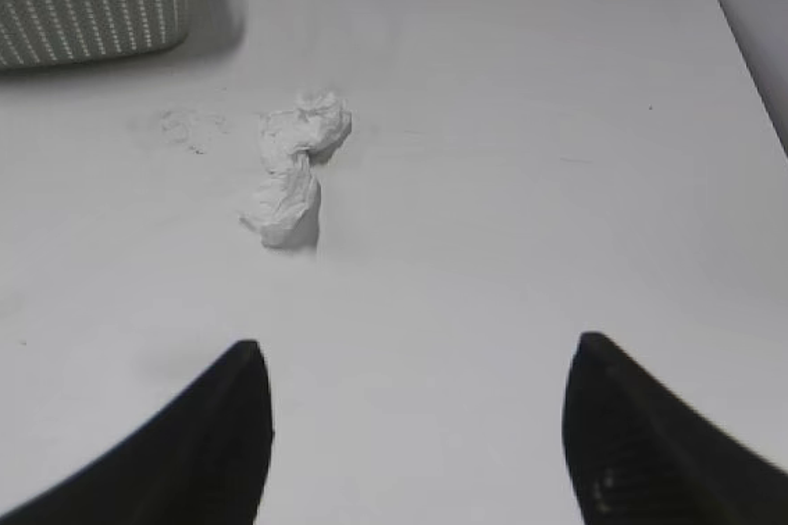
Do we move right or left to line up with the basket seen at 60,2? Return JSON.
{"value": "left"}
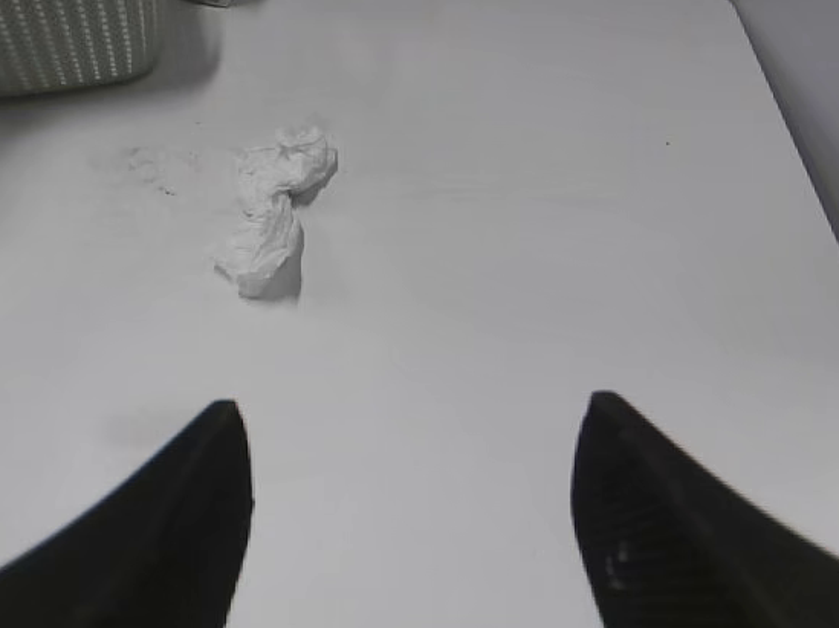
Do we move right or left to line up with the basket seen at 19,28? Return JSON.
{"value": "left"}
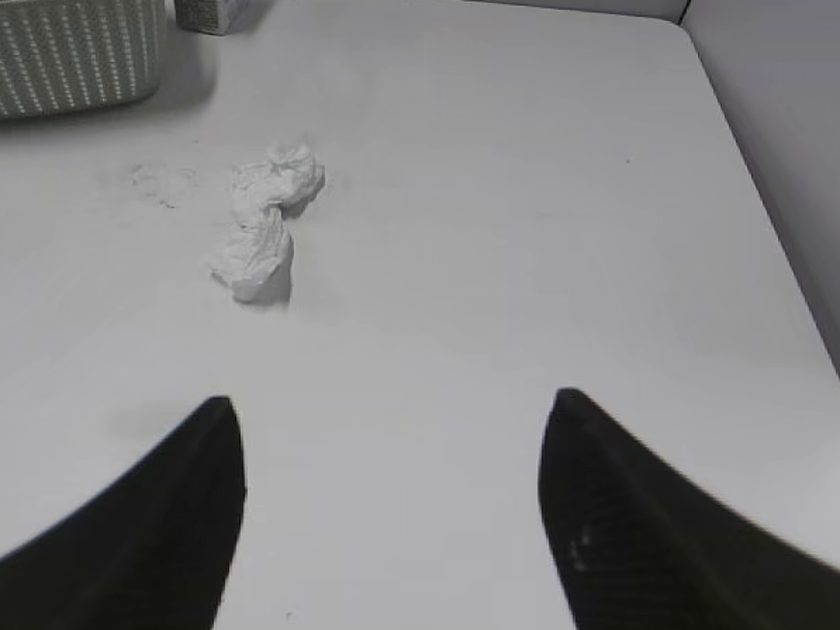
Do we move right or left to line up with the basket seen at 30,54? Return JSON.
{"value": "left"}
